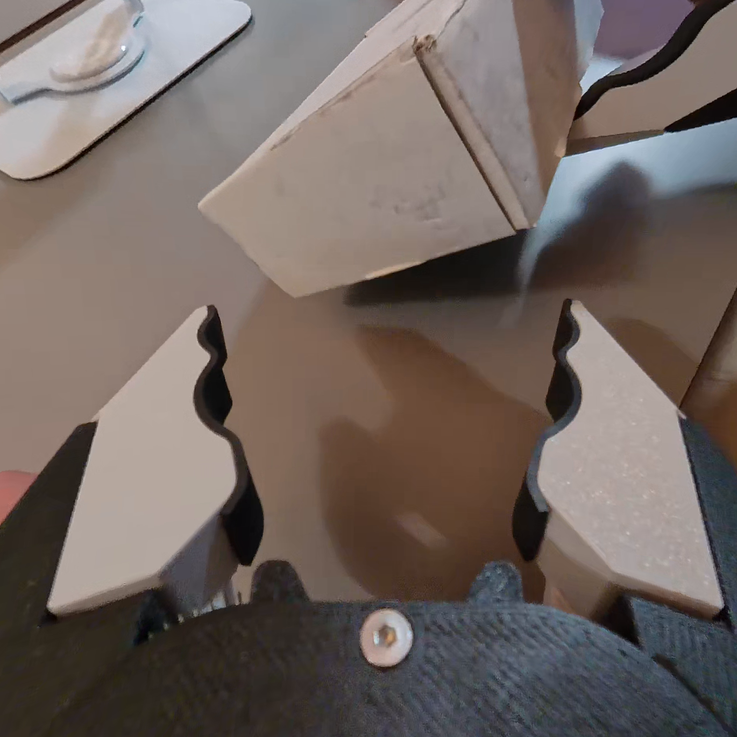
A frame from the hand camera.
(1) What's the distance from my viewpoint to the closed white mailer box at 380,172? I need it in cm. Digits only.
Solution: 11.3
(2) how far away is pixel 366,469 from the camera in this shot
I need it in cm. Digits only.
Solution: 17.4
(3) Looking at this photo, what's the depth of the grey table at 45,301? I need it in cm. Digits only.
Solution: 24.6
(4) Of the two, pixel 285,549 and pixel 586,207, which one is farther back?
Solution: pixel 586,207
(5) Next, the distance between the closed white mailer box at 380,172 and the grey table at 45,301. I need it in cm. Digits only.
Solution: 22.3
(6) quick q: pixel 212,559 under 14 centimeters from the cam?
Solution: yes
